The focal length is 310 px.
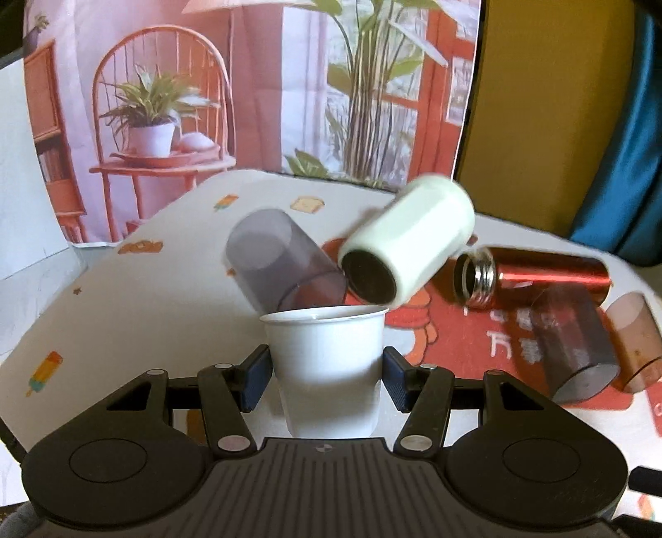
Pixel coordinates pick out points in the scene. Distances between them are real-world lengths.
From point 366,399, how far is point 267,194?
0.372 metres

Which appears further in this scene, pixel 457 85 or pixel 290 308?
pixel 457 85

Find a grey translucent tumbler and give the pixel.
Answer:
(281, 265)

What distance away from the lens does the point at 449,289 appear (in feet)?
0.979

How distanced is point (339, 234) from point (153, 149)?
58.6 cm

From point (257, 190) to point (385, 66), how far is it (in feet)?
1.187

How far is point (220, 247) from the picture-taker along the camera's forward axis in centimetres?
33.1

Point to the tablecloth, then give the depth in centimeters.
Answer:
(124, 315), 24.3 centimeters

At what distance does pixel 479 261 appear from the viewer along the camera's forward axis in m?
0.247

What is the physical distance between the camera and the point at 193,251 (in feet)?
1.060

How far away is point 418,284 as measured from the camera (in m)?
0.248

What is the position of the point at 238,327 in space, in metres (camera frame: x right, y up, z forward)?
(-0.071, -0.040, 0.245)

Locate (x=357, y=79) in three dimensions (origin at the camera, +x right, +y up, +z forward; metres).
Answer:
(0.064, 0.398, 0.523)

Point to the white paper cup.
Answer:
(327, 364)

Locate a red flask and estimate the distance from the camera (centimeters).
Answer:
(538, 277), 24.3 centimeters

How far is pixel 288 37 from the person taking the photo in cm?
47.2

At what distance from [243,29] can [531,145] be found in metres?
0.611

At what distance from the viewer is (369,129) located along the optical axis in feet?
1.934

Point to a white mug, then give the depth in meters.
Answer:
[410,244], 0.238 meters

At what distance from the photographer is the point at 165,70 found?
50.6cm

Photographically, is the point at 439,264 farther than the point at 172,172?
No

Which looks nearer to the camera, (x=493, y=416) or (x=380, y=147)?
(x=493, y=416)
